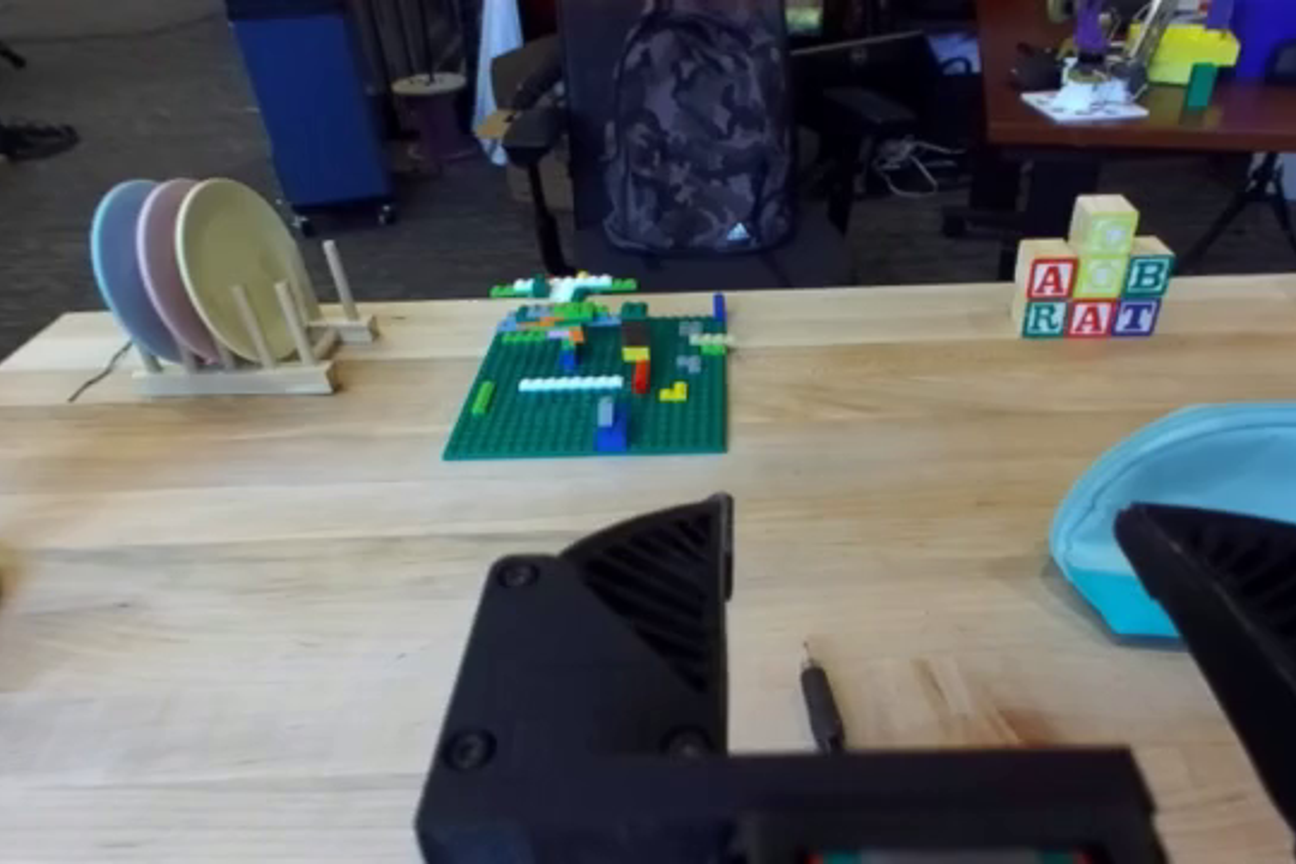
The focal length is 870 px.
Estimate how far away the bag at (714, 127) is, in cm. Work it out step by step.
Real size ≈ 34.2 cm
Edges: (608, 127), (788, 127)
Size in the image = 788 - 608 = 180 px
Distance from the camera = focal length · real size / size in the image = 870 · 34.2 / 180 = 165.3 cm
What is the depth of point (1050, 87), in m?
1.48
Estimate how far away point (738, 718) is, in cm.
35.0
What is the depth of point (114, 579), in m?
0.42
